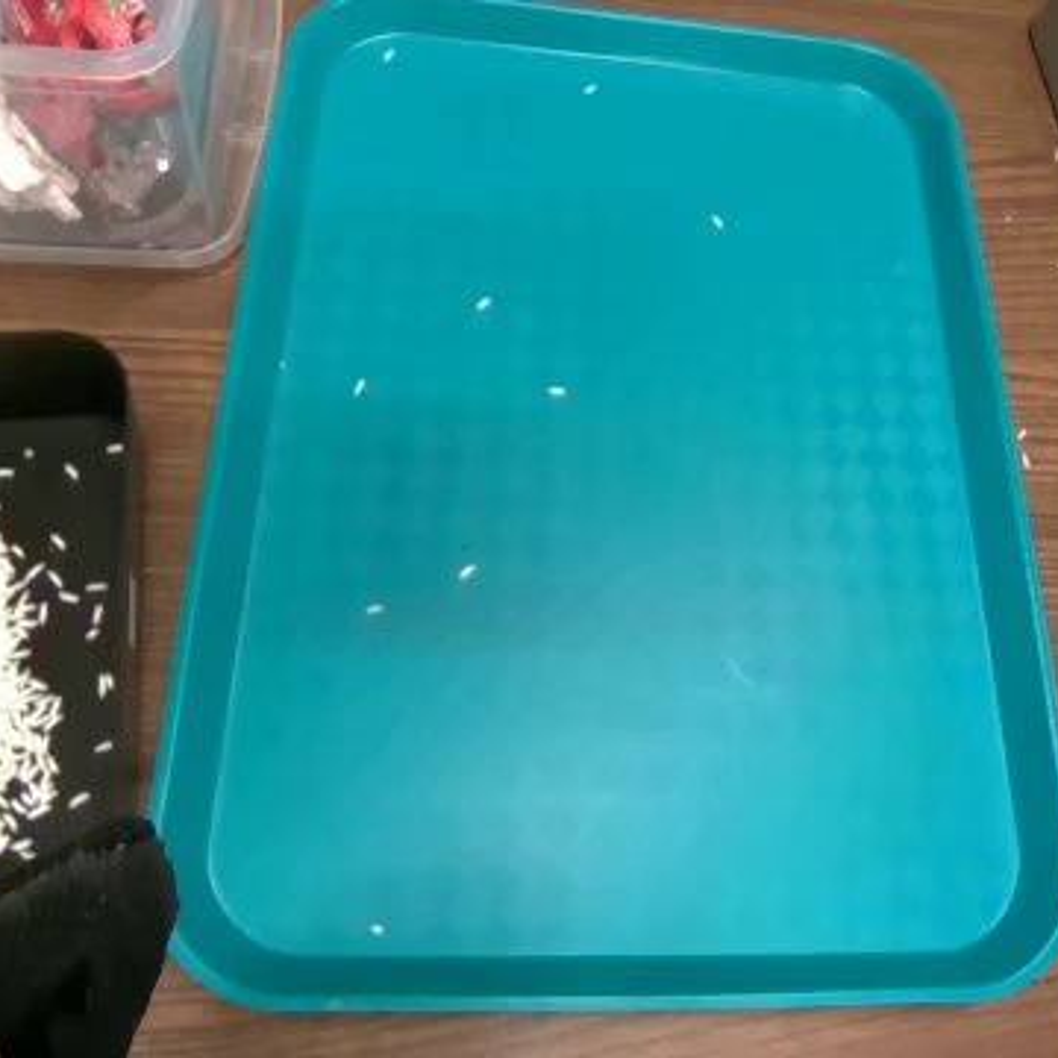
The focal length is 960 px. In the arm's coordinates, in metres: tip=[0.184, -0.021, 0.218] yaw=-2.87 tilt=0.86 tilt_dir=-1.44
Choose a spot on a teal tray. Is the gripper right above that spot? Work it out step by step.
Teal tray: at (636, 768)
Where the gripper would land: (509, 907)
Gap right in the image: about 0.040 m
Gap up in the image: about 0.045 m
Image right, in the arm's axes = (cos(yaw), sin(yaw)) = (cos(-2.87), sin(-2.87)) = (-0.963, -0.268)
Image up, in the arm's axes = (-sin(yaw), cos(yaw)) = (0.268, -0.963)
Move = gap right * image right + gap up * image up = 0.040 * (-0.963, -0.268) + 0.045 * (0.268, -0.963) = (-0.026, -0.054) m
Goal = tip + move = (0.184, -0.021) + (-0.026, -0.054) = (0.158, -0.075) m
Distance to move = sqrt((-0.026)^2 + (-0.054)^2) = 0.060 m
Lined up (within 0.02 m)? 0.060 >= 0.02, so no
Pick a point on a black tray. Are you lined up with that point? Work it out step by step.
Black tray: at (33, 386)
Where the gripper would land: (509, 907)
Gap right in the image: about -0.173 m
Gap up in the image: about 0.163 m
Image right, in the arm's axes = (cos(yaw), sin(yaw)) = (cos(-2.87), sin(-2.87)) = (-0.963, -0.268)
Image up, in the arm's axes = (-sin(yaw), cos(yaw)) = (0.268, -0.963)
Move = gap right * image right + gap up * image up = -0.173 * (-0.963, -0.268) + 0.163 * (0.268, -0.963) = (0.210, -0.111) m
Goal = tip + move = (0.184, -0.021) + (0.210, -0.111) = (0.394, -0.132) m
Distance to move = sqrt(0.210^2 + (-0.111)^2) = 0.238 m
Lined up (within 0.02 m)? 0.238 >= 0.02, so no
